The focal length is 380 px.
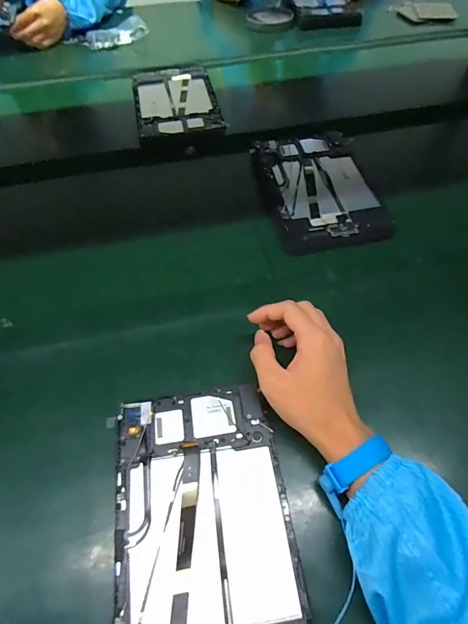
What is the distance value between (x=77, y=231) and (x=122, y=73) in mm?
542

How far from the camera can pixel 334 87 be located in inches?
43.26

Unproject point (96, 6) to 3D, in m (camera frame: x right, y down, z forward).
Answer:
(-0.346, -0.770, 0.958)

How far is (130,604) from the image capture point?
0.990ft

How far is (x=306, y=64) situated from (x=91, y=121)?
616 millimetres

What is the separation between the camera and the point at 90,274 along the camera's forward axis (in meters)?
0.532

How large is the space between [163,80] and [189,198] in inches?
11.98

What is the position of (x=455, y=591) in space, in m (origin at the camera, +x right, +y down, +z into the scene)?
(0.152, 0.192, 0.261)

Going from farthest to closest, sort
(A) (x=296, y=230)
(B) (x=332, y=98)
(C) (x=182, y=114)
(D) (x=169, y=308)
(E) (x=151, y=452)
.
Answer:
(B) (x=332, y=98), (C) (x=182, y=114), (A) (x=296, y=230), (D) (x=169, y=308), (E) (x=151, y=452)

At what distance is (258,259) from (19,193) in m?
0.423

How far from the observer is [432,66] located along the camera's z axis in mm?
1034

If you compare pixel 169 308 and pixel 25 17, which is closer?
pixel 169 308

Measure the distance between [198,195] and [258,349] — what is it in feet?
1.286

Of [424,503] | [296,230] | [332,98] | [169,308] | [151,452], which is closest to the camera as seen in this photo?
[424,503]

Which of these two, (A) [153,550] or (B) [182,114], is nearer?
(A) [153,550]

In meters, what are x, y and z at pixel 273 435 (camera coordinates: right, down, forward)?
(0.038, 0.120, 0.368)

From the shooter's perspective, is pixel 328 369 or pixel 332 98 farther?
pixel 332 98

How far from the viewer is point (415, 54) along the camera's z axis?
1023mm

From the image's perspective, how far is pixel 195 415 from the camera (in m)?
0.387

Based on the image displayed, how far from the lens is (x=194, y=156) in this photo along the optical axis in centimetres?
66.5

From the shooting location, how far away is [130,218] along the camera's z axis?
2.184 feet

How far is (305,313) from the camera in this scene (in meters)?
0.372

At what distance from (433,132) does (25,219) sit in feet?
2.523
